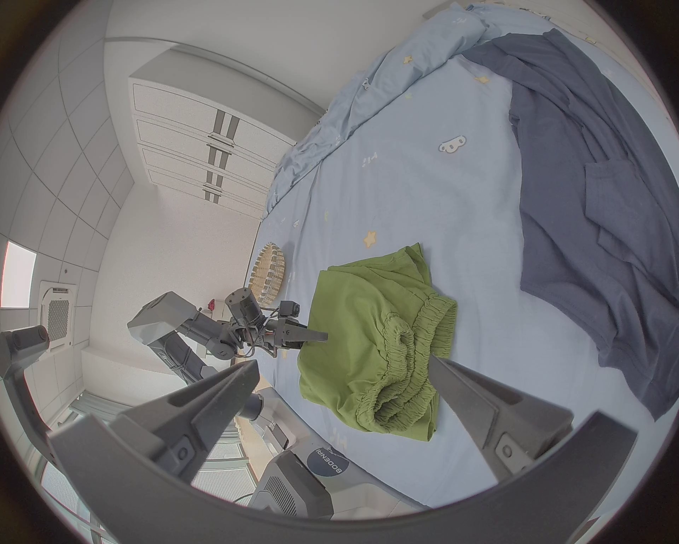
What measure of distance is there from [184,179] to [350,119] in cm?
218.7

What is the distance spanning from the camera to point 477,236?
0.20 metres

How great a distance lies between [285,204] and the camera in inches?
37.98

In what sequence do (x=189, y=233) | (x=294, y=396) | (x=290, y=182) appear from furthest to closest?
1. (x=189, y=233)
2. (x=290, y=182)
3. (x=294, y=396)

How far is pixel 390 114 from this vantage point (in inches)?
16.30

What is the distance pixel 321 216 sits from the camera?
1.825 ft

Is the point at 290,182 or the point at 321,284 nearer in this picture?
the point at 321,284

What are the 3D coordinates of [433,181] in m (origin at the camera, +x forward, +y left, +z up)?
(0.270, -0.160, 0.153)

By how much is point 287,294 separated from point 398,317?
45.8 centimetres

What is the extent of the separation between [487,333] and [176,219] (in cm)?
329.1

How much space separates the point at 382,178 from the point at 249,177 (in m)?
1.76

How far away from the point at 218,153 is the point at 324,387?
192.8 cm

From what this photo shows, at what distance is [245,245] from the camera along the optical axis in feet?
9.06

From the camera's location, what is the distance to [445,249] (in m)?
0.23

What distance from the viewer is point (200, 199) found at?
210.2cm

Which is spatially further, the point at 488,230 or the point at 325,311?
the point at 325,311

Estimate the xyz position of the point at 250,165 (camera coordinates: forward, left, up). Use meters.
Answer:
(1.445, 0.817, 0.991)

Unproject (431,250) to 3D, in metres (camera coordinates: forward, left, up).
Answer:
(0.249, -0.136, 0.033)

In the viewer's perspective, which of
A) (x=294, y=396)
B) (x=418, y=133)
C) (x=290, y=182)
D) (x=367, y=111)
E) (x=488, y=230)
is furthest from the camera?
(x=290, y=182)

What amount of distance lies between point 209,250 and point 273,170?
1.87 m

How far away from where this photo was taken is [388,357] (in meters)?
0.23

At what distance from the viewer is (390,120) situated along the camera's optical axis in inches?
15.90

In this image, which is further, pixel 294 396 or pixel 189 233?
pixel 189 233
